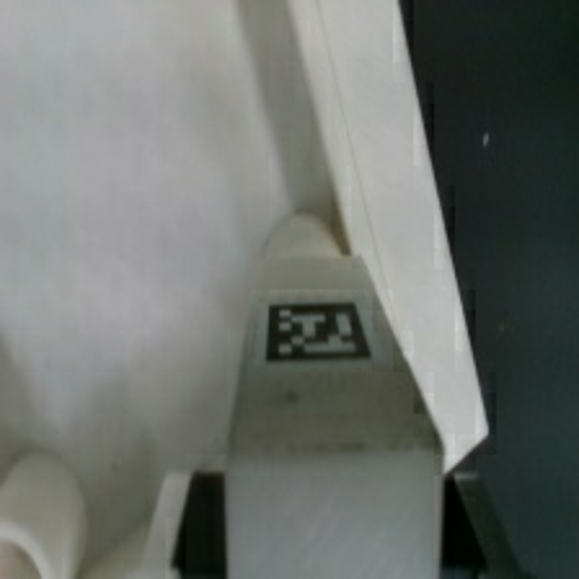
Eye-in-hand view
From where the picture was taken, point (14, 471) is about 148 millimetres away.
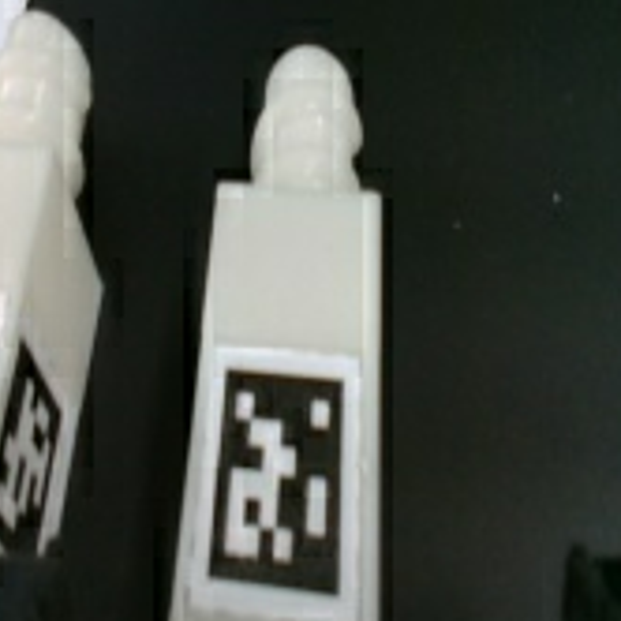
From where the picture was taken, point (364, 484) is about 90 millimetres away.
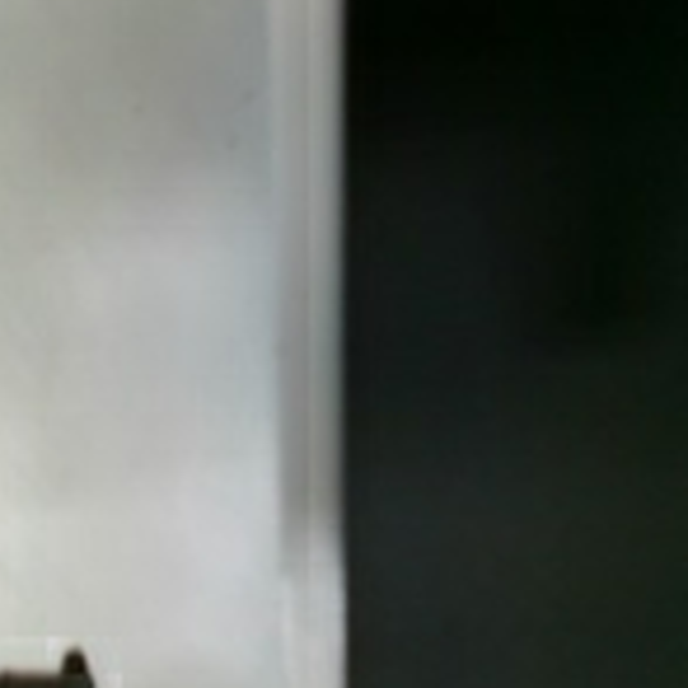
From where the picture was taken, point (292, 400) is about 101 millimetres away.
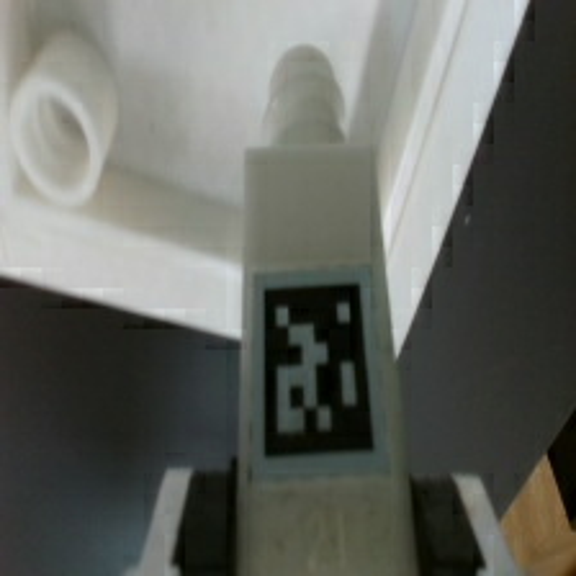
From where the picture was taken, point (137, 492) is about 299 millimetres away.
